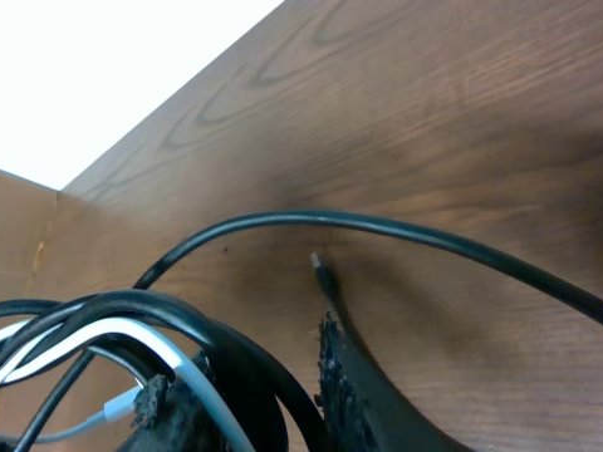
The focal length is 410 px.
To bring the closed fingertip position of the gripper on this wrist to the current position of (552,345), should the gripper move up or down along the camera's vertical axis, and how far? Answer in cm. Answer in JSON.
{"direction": "down", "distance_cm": 2.4}

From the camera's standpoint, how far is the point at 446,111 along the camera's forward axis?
29.0cm

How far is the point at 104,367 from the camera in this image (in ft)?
1.645

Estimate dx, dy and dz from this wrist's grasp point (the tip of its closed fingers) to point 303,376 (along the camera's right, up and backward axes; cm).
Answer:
(1.0, -7.5, -20.4)

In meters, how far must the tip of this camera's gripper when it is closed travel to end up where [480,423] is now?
0.172

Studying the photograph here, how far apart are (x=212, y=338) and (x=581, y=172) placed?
221mm

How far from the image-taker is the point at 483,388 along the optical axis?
0.222 meters

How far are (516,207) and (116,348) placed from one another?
223 millimetres

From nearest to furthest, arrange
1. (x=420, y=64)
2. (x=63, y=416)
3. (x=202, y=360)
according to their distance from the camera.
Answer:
1. (x=202, y=360)
2. (x=420, y=64)
3. (x=63, y=416)

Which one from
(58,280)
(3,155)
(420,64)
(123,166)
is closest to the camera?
(420,64)

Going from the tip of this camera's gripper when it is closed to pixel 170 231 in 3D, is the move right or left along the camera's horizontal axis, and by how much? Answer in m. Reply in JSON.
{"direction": "left", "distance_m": 0.156}

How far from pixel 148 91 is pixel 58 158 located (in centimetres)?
33.2

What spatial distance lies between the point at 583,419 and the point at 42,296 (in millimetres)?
862

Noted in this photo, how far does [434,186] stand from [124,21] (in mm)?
473

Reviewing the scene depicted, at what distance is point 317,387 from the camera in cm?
28.7

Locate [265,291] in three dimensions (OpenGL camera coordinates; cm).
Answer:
(-3.2, -5.7, -35.2)

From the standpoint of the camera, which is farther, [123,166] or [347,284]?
[123,166]

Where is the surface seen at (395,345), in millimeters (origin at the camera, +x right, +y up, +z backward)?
(58, -75, -261)

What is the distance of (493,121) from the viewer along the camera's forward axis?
10.45 inches

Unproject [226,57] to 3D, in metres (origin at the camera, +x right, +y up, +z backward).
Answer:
(-0.102, 0.230, -0.546)

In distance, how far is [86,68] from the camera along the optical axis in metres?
0.594

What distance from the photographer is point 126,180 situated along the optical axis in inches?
25.83

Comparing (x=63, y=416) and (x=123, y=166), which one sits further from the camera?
(x=123, y=166)

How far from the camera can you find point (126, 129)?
726 millimetres

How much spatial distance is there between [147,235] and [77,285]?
0.226 m

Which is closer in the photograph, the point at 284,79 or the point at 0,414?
the point at 284,79

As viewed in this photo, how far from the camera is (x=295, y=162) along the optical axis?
14.96 inches
